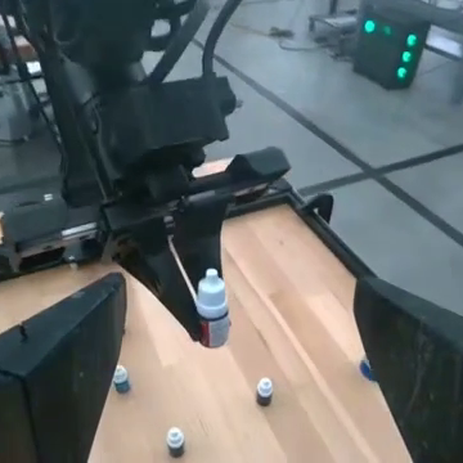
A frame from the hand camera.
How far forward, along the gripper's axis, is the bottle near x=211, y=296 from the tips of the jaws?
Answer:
About 103 millimeters.
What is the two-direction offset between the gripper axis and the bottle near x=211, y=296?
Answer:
7 millimeters left, 56 millimeters down.
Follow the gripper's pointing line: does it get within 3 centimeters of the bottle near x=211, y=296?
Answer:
No.
